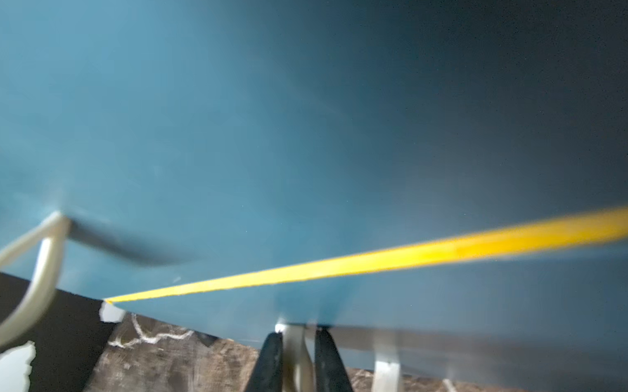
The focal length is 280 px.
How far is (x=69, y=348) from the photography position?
484 millimetres

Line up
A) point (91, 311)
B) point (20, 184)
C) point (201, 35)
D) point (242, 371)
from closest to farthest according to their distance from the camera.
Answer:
point (201, 35)
point (20, 184)
point (242, 371)
point (91, 311)

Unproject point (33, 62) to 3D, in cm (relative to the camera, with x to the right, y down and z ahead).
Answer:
(-3.4, -1.5, 3.0)

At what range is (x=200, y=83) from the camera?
0.101ft

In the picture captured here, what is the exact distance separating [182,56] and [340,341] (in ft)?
0.388

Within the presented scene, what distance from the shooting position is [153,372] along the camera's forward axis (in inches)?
13.66

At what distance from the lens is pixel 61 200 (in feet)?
0.165

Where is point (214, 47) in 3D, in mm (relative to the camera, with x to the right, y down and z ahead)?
(-11, -15, 28)

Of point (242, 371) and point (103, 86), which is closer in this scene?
point (103, 86)

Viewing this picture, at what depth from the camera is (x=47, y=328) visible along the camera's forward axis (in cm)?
46.7

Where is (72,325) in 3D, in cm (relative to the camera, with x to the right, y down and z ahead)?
(-44.5, 22.2, 49.1)

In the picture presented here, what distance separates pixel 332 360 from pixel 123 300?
126 mm

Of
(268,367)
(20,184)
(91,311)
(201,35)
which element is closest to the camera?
(201,35)

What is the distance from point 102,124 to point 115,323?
66.6 centimetres

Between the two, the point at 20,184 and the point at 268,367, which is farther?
the point at 268,367

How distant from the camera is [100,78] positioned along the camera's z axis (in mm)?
31

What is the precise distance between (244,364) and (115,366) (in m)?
0.310

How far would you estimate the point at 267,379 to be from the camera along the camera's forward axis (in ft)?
0.231

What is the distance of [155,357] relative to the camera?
362mm

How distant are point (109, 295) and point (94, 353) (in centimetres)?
52.9

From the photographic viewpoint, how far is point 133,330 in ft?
1.457

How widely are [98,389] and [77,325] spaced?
0.138 metres

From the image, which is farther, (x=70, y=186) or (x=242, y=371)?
(x=242, y=371)
